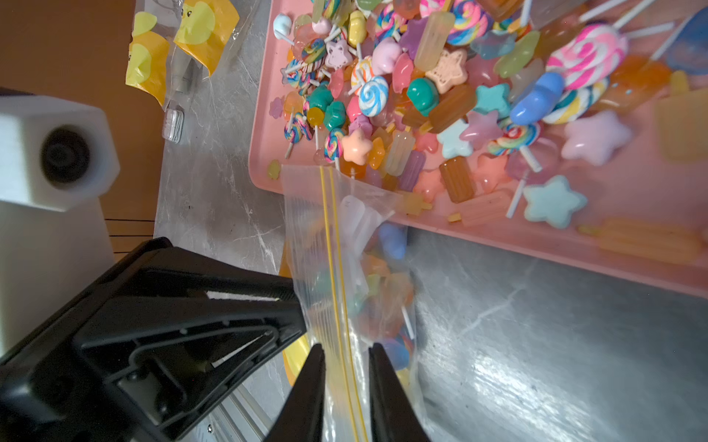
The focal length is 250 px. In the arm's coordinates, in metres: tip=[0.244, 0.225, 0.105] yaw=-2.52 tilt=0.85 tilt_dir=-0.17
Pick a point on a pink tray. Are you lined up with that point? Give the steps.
Pink tray: pixel (640, 188)
Going straight down, the gripper lands at: (435, 307)
Gap right in the image ~ 0.096 m
Gap up in the image ~ 0.064 m
Image right, in the arm's axes = (cos(yaw), sin(yaw)) = (cos(-2.52), sin(-2.52)) = (-0.813, -0.582)
Image up, in the arm's axes = (-sin(yaw), cos(yaw)) = (0.582, -0.813)
Move = gap right * image right + gap up * image up = 0.096 * (-0.813, -0.582) + 0.064 * (0.582, -0.813) = (-0.041, -0.108) m
New position = tip + move = (0.244, 0.225) + (-0.041, -0.108) = (0.203, 0.117) m
Distance to move = sqrt((-0.041)**2 + (-0.108)**2) = 0.116 m
Lined up (within 0.02 m)? 0.116 >= 0.02, so no
